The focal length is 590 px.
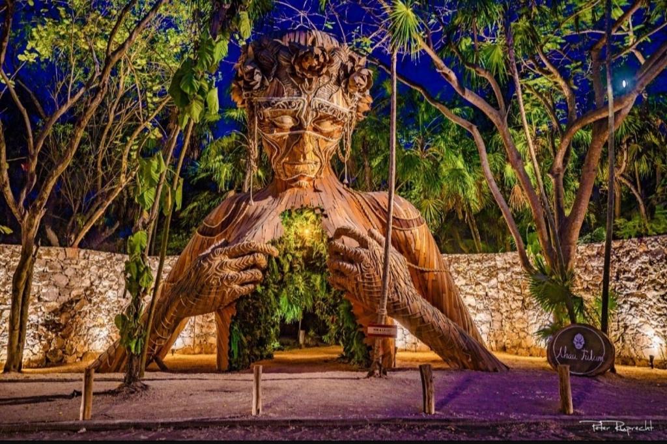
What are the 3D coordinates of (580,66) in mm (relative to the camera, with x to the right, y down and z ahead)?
(4704, -2968, 11141)

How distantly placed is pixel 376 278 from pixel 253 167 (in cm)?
261

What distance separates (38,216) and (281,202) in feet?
12.5

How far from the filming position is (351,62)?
27.7 ft

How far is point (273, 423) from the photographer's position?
196 inches

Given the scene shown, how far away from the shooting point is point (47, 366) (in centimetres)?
1019

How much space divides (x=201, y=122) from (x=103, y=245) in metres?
8.56

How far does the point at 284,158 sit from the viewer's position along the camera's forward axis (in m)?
8.40

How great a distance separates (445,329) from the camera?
7.69m

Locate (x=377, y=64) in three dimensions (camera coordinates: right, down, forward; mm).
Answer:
(805, -2880, 10719)

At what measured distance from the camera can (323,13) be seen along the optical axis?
34.0ft

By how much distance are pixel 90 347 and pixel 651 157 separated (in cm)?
1402

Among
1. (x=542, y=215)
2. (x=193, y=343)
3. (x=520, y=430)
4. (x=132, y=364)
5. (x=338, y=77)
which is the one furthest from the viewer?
(x=193, y=343)

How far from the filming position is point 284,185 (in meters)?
8.61

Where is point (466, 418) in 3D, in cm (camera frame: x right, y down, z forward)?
(116, 172, 511)

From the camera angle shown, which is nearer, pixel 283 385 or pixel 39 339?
pixel 283 385

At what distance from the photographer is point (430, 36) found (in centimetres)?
999

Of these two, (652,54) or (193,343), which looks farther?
(193,343)

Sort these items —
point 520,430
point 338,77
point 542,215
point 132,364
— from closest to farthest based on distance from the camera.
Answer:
point 520,430, point 132,364, point 338,77, point 542,215

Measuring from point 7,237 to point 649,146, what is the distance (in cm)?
1994

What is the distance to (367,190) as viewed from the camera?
49.9 ft

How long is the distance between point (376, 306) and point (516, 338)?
6203mm
